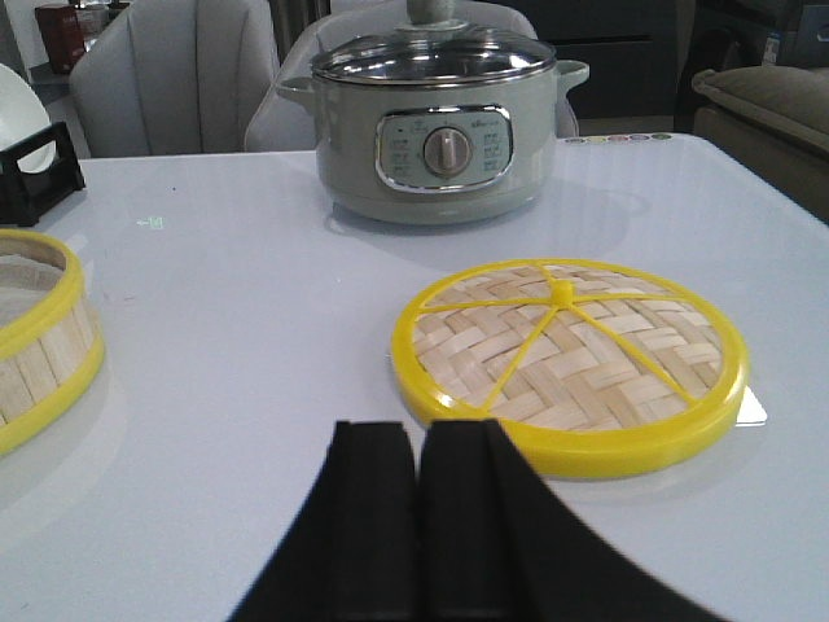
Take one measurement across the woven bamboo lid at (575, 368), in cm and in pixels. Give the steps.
Physical size ≈ 20.5 cm
Edge pixels: (395, 368), (748, 368)
Size in pixels = 748 − 395 = 353 px
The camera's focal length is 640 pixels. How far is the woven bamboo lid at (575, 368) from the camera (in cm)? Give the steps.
Distance from the camera = focal length × physical size ÷ size in pixels = 640 × 20.5 ÷ 353 = 37.2 cm
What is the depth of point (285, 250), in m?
0.590
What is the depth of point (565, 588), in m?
0.067
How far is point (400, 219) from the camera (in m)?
0.592
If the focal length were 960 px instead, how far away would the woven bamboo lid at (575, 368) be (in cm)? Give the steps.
Distance from the camera = focal length × physical size ÷ size in pixels = 960 × 20.5 ÷ 353 = 55.8 cm
